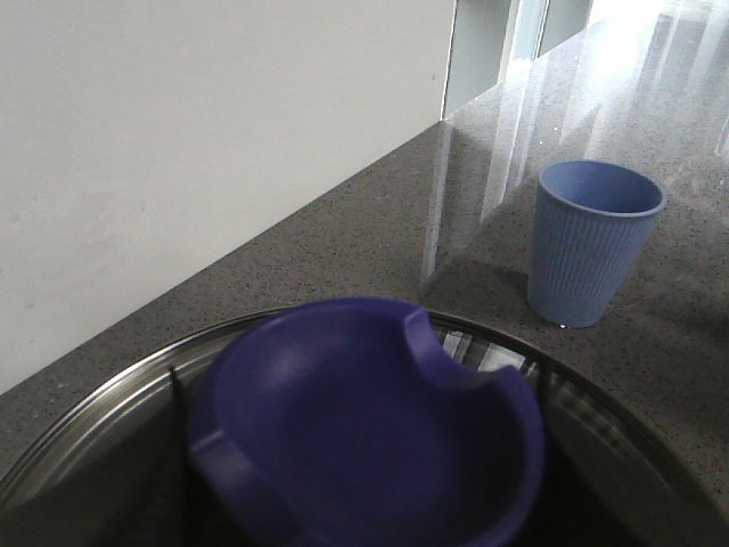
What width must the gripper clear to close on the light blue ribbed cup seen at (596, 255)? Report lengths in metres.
Roughly 0.071 metres

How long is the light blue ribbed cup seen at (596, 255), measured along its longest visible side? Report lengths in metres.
Roughly 0.119 metres

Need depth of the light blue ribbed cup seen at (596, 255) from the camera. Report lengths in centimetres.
Roughly 37.5 centimetres

